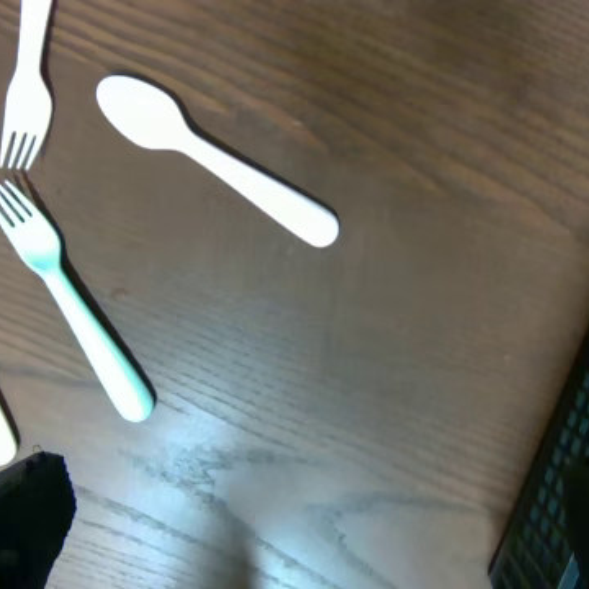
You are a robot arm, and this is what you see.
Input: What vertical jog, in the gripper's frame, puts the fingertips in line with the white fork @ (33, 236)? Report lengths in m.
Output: Go 0.035 metres down.
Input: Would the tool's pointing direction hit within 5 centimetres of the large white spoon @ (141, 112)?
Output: No.
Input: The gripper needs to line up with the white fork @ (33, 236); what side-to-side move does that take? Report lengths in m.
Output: 0.165 metres to the left, more or less.
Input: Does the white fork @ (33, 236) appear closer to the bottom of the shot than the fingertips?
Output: No.
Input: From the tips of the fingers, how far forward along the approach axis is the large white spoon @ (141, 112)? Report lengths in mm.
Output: Roughly 256 millimetres.
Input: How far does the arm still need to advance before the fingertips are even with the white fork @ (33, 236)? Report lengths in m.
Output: About 0.227 metres, forward only.
